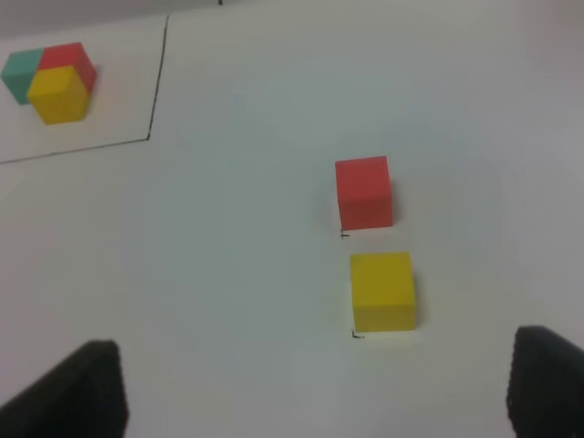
Q: From this vantage point, how far off is the red cube located at column 364, row 192?
A: Looks like 0.407 metres.
Q: how far away is point column 474, row 105 from the camera in this shot
A: About 0.496 metres.
Q: Figure out the depth difference between point column 526, row 94 and the closer yellow cube located at column 382, row 290
A: Around 0.136 metres deeper.
Q: Compute the depth of point column 369, row 205 in camera coordinates.
A: Depth: 0.409 metres.
Q: Give me the depth of point column 505, row 368.
A: Approximately 0.344 metres.
